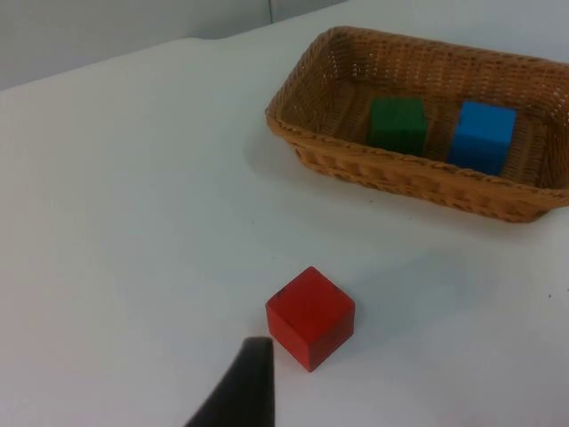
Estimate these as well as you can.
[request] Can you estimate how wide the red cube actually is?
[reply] 6.4 cm
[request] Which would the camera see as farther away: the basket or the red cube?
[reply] The basket
